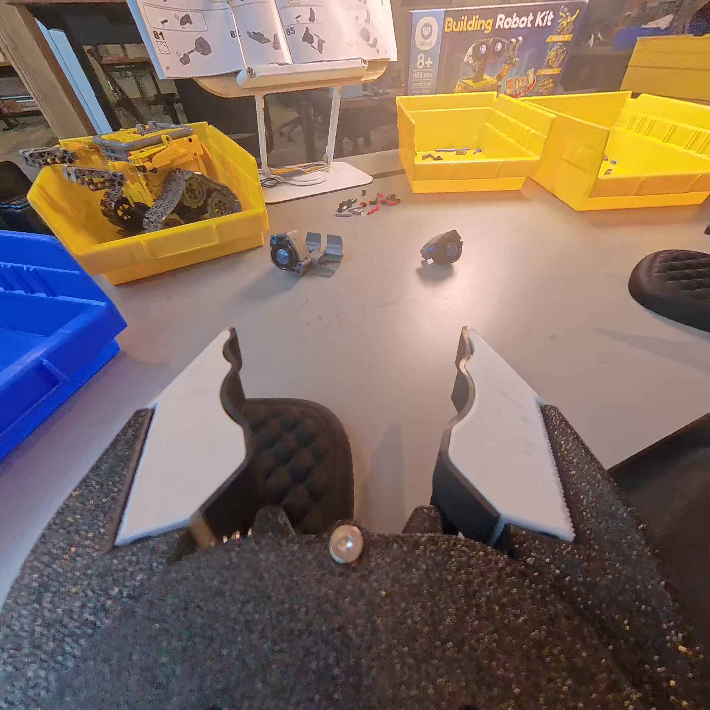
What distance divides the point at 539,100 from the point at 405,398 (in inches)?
26.85

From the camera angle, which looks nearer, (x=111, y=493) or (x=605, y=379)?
(x=111, y=493)

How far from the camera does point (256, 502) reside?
0.073 meters

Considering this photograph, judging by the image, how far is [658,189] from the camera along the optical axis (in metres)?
0.414

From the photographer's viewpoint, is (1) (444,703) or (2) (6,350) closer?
(1) (444,703)

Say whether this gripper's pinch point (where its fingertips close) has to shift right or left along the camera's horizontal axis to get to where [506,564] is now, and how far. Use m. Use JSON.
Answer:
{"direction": "right", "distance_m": 0.025}

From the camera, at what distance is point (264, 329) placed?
293 mm

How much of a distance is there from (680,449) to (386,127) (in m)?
0.934

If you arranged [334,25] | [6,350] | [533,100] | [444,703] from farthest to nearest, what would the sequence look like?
1. [533,100]
2. [334,25]
3. [6,350]
4. [444,703]

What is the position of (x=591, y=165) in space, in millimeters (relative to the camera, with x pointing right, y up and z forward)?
(324, 259, 408)

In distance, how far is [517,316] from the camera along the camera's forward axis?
294 millimetres

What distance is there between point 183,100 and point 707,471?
2.710 meters

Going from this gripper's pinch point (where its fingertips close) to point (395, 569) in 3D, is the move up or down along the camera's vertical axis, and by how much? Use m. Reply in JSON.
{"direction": "down", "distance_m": 0.050}

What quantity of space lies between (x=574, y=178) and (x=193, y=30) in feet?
1.824

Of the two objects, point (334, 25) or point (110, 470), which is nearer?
point (110, 470)

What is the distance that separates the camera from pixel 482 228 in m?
0.426

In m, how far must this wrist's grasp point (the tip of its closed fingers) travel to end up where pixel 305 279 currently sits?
0.221

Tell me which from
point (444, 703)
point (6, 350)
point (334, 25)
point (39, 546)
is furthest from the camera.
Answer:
point (334, 25)

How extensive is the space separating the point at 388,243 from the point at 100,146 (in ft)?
1.236

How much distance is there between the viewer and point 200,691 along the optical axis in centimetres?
3.8

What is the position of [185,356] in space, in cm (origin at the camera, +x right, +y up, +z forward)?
(-15.4, -0.2, 27.1)

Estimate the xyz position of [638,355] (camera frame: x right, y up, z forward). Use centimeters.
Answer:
(24.1, 0.0, 25.3)

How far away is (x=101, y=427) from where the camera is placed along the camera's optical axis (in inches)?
8.76

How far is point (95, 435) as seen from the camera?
0.218m

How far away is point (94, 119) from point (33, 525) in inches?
97.10

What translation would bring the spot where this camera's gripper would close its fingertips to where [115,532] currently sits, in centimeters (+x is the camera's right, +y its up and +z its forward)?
(-4.6, -4.8, -9.6)

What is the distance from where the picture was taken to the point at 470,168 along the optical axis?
1.570 feet
